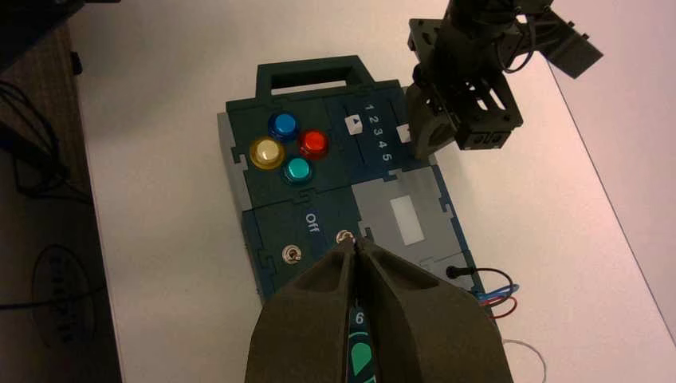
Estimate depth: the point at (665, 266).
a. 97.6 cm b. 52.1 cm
b
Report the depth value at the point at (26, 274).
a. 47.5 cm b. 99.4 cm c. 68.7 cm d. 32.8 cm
a
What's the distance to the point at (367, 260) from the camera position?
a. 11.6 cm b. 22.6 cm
a
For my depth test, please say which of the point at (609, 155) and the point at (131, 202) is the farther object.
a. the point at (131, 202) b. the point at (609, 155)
b
